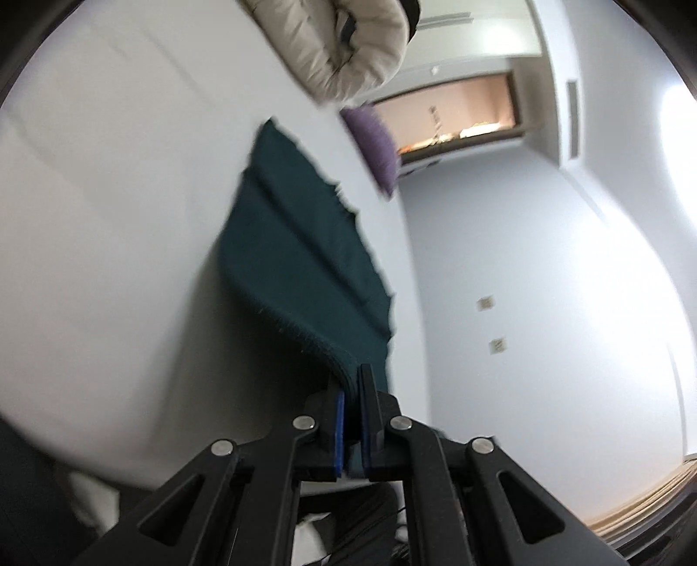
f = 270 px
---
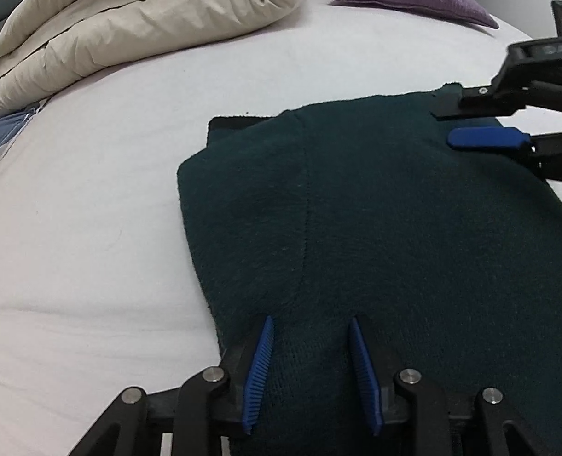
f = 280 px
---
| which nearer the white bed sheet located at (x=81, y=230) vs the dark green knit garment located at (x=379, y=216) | dark green knit garment |
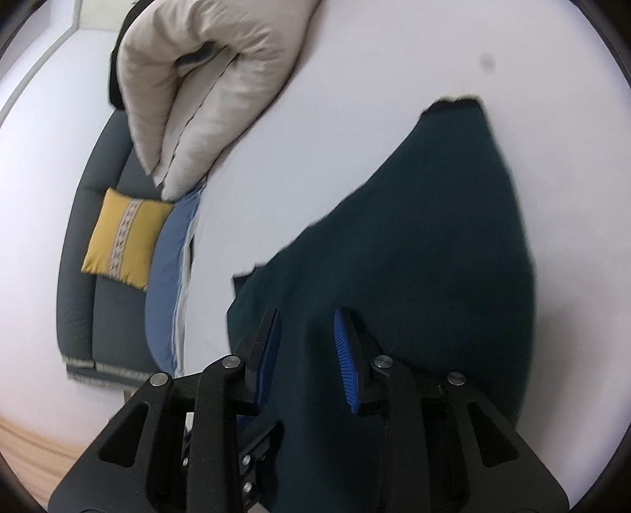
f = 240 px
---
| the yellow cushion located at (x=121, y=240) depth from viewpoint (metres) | 0.92 |
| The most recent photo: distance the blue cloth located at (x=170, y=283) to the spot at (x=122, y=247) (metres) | 0.45 |
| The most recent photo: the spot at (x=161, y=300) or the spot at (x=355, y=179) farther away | spot at (x=161, y=300) |
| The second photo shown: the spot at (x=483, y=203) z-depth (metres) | 0.13 |
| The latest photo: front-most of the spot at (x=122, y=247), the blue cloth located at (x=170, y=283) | blue cloth located at (x=170, y=283) |
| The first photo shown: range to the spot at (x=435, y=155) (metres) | 2.59 |
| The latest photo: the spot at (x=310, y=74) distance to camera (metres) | 0.25 |
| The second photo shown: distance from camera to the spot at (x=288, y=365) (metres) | 0.10 |
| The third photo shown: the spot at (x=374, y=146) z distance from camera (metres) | 0.15 |
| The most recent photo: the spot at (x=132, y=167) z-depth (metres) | 1.08 |
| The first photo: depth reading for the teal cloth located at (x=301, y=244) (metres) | 0.36 |
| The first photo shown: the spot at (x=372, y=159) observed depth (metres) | 0.93 |
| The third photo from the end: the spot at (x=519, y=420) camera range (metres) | 1.22 |
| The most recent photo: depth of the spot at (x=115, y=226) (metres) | 0.91 |
